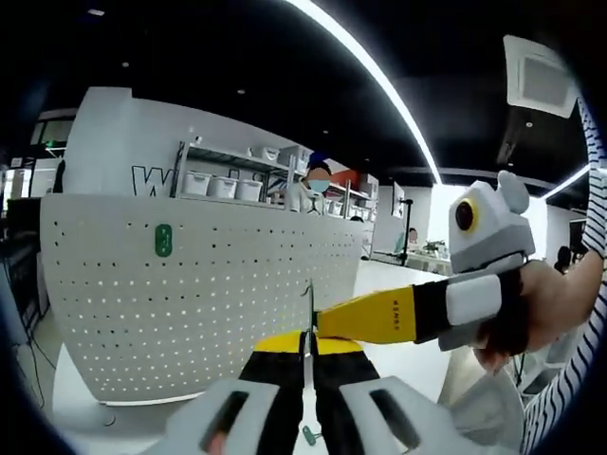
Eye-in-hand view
The spot at pixel column 260, row 180 and the spot at pixel column 375, row 306: which is further from the camera?
the spot at pixel column 260, row 180

the depth at the spot at pixel column 402, row 142?
3.12 m

Who's farther from the camera here, the spot at pixel column 368, row 179 or the spot at pixel column 162, row 186?
the spot at pixel column 368, row 179

Estimate how far from the lens the spot at pixel column 364, row 300 is.
0.09 m

